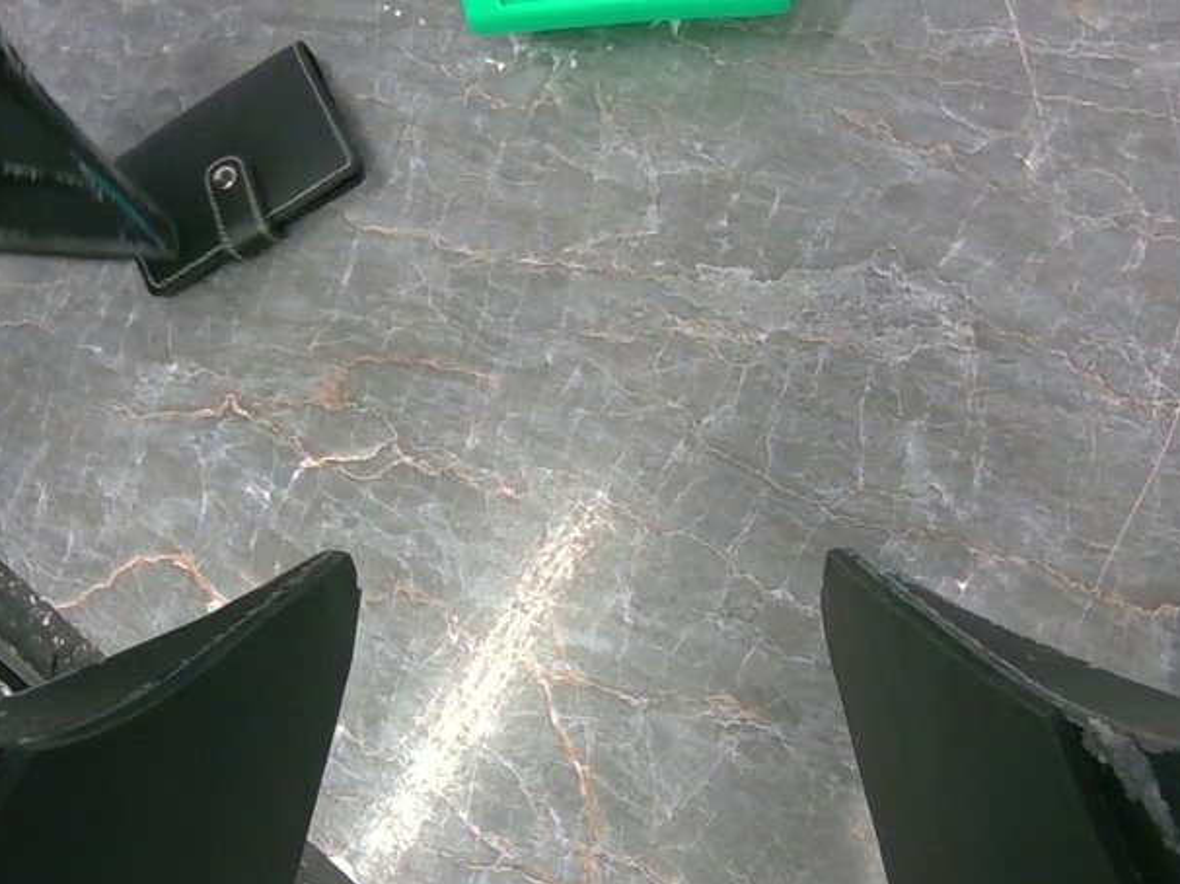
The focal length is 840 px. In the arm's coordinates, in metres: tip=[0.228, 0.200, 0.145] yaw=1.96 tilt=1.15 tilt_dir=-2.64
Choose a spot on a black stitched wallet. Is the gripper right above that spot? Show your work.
Black stitched wallet: at (246, 160)
Where the gripper would land: (696, 623)
Gap right in the image ≈ -0.176 m
Gap up in the image ≈ 0.191 m
Image right, in the arm's axes = (cos(yaw), sin(yaw)) = (cos(1.96), sin(1.96)) = (-0.379, 0.925)
Image up, in the arm's axes = (-sin(yaw), cos(yaw)) = (-0.925, -0.379)
Move = gap right × image right + gap up × image up = -0.176 × (-0.379, 0.925) + 0.191 × (-0.925, -0.379) = (-0.110, -0.235) m
Target = tip + move = (0.228, 0.200) + (-0.110, -0.235) = (0.118, -0.035) m
Length of the move = √((-0.110)² + (-0.235)²) = 0.259 m
Lined up (within 0.02 m)? 0.259 ≥ 0.02, so no
